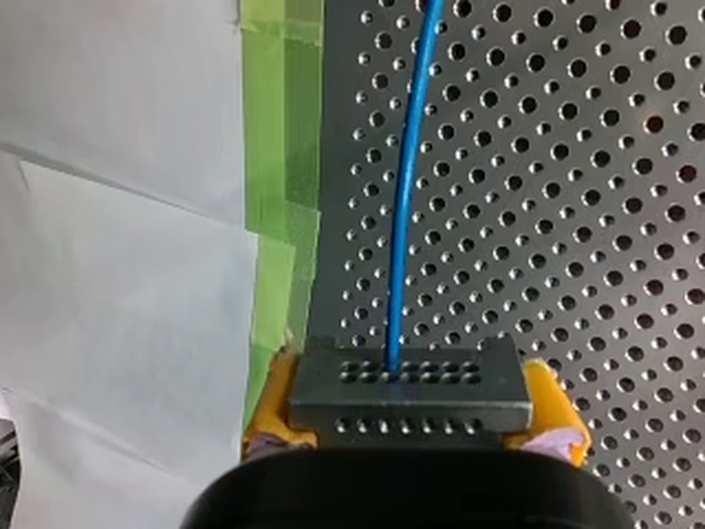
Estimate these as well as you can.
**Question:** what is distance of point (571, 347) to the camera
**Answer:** The distance between the lens and point (571, 347) is 36.3 centimetres.

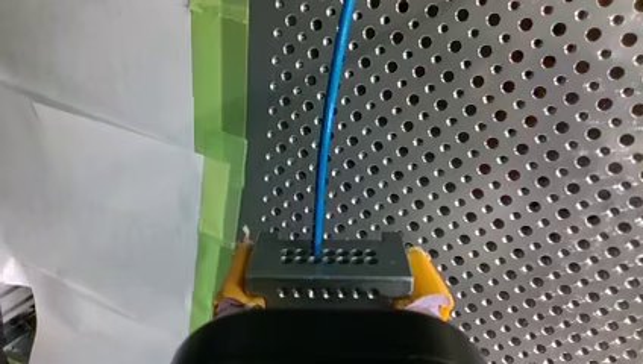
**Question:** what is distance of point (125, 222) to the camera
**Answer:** The distance between the lens and point (125, 222) is 48.4 centimetres.

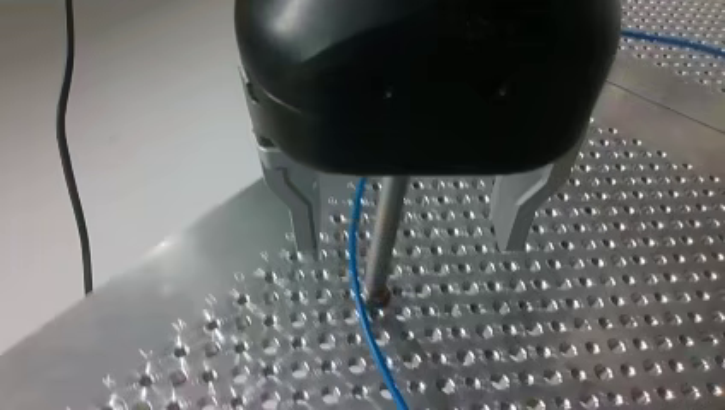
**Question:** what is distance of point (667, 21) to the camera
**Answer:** The distance between the lens and point (667, 21) is 55.7 centimetres.

